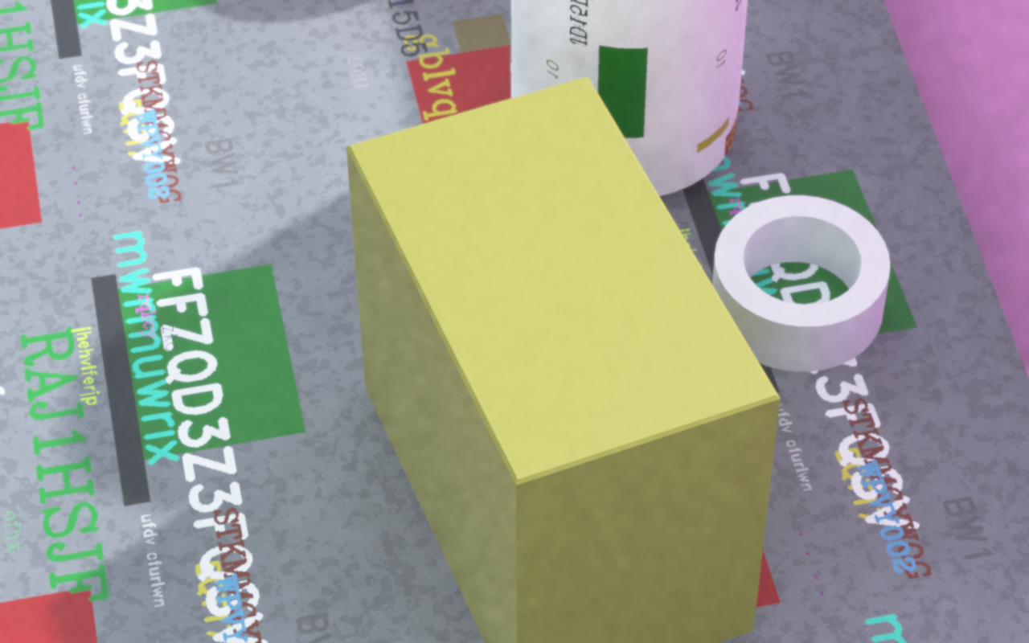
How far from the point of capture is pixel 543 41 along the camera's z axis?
27.82 inches

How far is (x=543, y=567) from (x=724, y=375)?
6.0 centimetres

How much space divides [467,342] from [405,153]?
2.41 inches

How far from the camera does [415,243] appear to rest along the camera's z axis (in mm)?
610

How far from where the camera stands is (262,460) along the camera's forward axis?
0.689m

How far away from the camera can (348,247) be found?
2.417ft

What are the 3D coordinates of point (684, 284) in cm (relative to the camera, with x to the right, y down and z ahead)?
(3.9, -0.9, 60.2)

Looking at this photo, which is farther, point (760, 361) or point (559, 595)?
point (760, 361)

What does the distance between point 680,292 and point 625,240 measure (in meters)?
0.020

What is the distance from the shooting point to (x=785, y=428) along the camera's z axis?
2.278ft

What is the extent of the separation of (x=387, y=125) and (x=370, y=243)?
13.4 cm

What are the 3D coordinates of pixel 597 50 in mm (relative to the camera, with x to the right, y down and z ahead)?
(22, -72, 697)

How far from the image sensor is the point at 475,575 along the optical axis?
637 millimetres

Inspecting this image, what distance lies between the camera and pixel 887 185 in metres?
0.751

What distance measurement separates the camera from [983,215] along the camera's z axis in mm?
726

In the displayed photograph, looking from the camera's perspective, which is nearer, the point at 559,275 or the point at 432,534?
the point at 559,275

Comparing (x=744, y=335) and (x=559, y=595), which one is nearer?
(x=559, y=595)

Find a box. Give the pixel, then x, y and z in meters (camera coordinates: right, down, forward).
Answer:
(560, 377), at (0.010, 0.012, 0.584)
